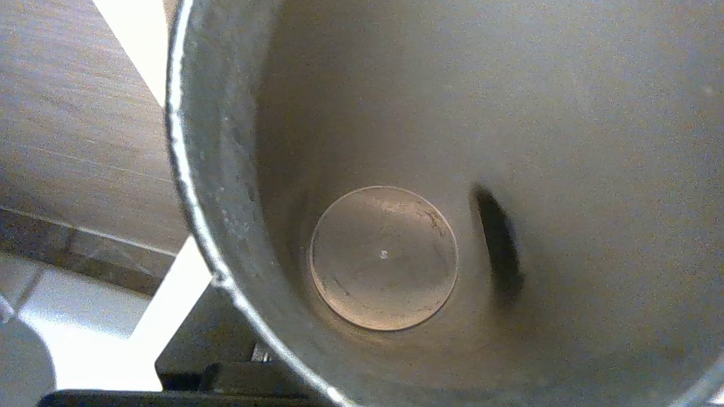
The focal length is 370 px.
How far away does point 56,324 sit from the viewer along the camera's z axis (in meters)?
0.543

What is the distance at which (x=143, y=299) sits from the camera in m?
0.558

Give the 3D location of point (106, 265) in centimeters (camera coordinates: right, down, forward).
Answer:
(-43.1, 9.3, 62.2)

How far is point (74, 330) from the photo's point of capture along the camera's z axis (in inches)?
21.20

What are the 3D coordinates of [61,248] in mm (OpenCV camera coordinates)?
(-521, 66, 639)

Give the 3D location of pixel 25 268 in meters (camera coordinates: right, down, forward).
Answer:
(-0.532, 0.091, 0.582)

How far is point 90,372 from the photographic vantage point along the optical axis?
513 millimetres

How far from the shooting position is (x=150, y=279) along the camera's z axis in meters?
0.608

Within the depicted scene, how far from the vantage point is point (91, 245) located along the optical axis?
0.639 meters

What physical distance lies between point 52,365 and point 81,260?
0.177 m

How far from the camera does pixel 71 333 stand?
537 millimetres

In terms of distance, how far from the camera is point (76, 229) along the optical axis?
65.7 centimetres

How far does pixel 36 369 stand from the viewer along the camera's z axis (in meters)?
0.516
